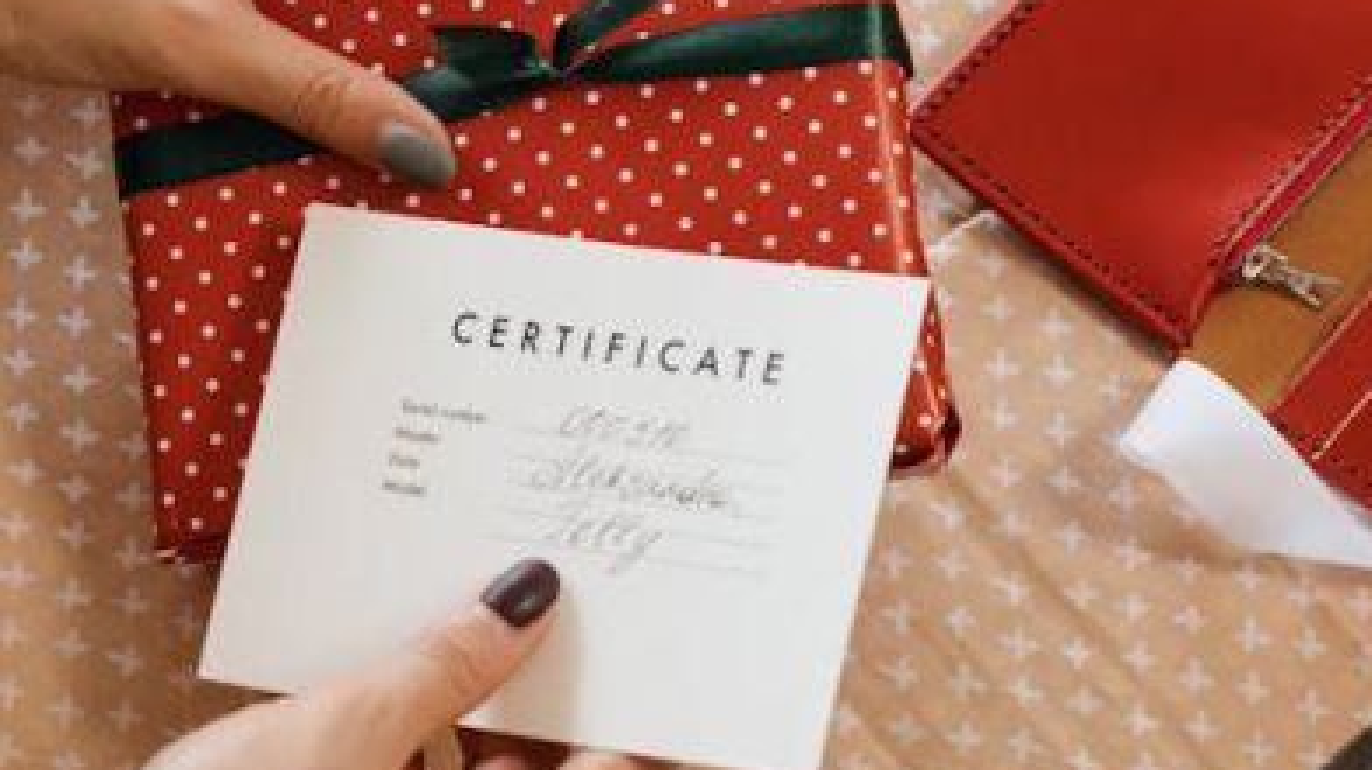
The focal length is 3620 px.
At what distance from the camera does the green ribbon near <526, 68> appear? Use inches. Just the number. 33.0
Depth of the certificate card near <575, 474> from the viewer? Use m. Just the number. 0.819
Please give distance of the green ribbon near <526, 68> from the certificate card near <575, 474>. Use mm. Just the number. 96
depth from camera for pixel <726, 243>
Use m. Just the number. 0.834
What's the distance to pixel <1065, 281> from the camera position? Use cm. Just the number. 94.7
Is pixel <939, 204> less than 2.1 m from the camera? Yes.
